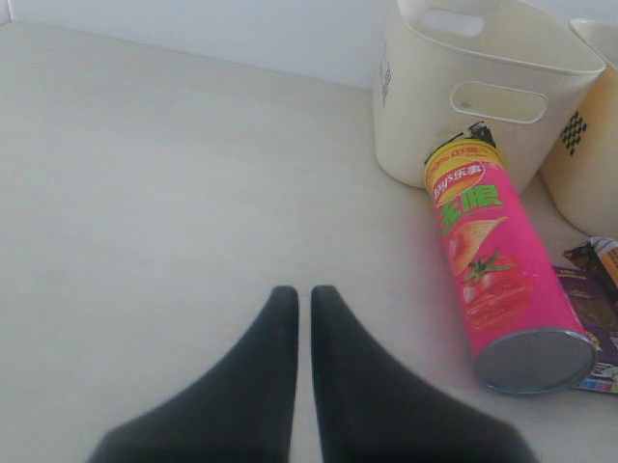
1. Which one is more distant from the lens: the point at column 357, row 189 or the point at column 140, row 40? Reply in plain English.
The farther one is the point at column 140, row 40.
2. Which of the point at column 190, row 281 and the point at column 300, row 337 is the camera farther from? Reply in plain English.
I'd go with the point at column 190, row 281.
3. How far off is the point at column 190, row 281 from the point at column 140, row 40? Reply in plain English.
Around 0.449 meters.
